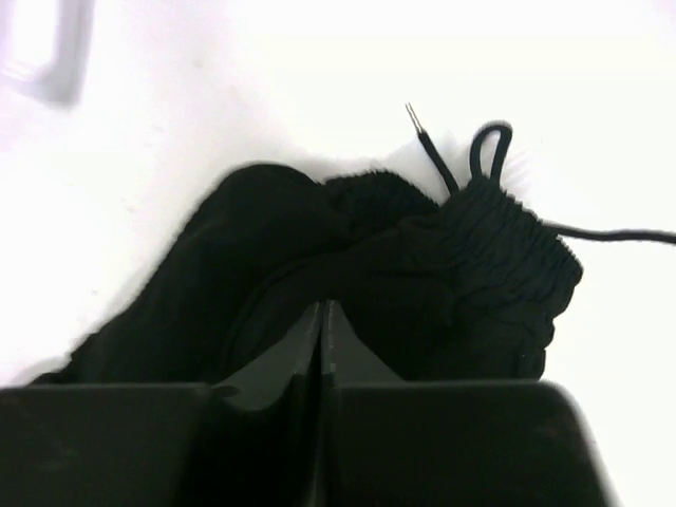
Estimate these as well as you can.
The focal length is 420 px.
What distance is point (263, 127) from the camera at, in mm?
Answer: Approx. 248 millimetres
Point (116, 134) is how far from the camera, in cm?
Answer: Approx. 26.9 centimetres
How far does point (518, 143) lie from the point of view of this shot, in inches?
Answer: Approx. 8.8 inches
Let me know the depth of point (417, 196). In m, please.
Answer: Approx. 0.211 metres
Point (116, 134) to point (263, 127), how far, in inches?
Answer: Approx. 4.0 inches
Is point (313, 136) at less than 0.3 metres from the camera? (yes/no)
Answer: Yes
